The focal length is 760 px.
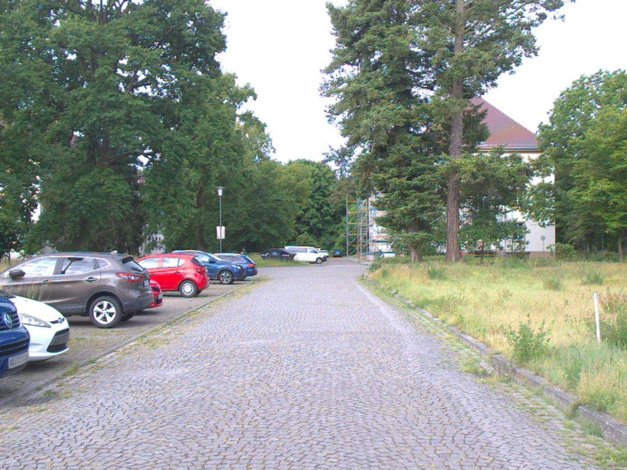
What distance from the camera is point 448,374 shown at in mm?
9980

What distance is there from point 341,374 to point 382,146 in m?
42.2

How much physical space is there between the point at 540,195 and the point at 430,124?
1105 inches

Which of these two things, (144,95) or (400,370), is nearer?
(400,370)

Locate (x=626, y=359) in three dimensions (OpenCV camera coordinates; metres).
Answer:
(3.48, 1.33, 8.28)

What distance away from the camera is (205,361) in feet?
36.8

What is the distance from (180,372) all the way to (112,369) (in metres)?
1.47

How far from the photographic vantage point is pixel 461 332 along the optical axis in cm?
1397

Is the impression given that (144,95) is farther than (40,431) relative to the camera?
Yes

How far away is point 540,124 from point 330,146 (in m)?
30.7

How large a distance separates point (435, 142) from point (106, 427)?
46940mm

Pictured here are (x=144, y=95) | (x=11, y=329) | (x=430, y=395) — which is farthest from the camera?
(x=144, y=95)

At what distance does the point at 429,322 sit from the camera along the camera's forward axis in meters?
16.9

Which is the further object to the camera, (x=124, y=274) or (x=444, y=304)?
(x=444, y=304)

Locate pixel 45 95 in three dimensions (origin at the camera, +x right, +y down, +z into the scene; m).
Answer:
(-17.13, -8.50, 50.02)

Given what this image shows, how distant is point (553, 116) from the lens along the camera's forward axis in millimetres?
74483

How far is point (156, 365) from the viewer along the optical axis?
36.5ft

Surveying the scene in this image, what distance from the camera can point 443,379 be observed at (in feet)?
30.6

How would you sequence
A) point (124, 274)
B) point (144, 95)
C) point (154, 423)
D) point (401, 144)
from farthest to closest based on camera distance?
point (144, 95)
point (401, 144)
point (124, 274)
point (154, 423)

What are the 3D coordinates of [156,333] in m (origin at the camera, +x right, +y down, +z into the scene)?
(-3.30, 1.97, 16.26)

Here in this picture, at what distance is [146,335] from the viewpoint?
15544 mm

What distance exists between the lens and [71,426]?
7146mm

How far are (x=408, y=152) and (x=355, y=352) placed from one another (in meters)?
37.6
